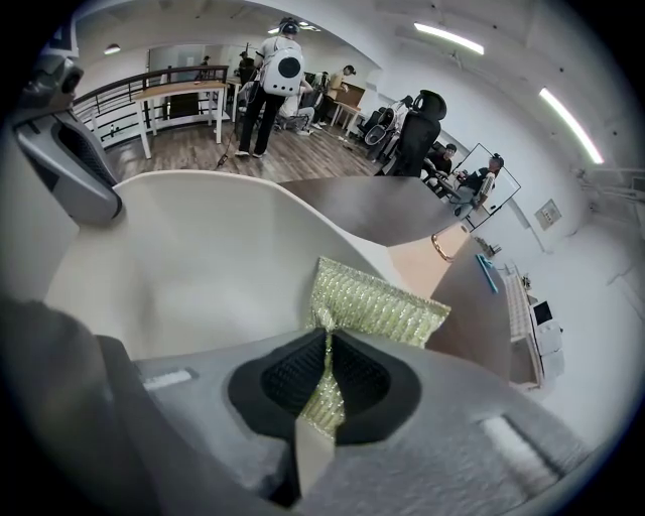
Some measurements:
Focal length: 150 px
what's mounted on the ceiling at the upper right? Lit strip lights
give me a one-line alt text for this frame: Fisheye wrist view of a gripper holding a shiny yellow-green textured item over a pale basin, with people in a workshop-like room behind.
Which has the lower depth value, the sponge located at <381, 301> or point <312, 188>? Format: JSON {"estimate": "sponge located at <381, 301>"}
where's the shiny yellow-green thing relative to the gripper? It's pinched between the gripper's two black fingertips.
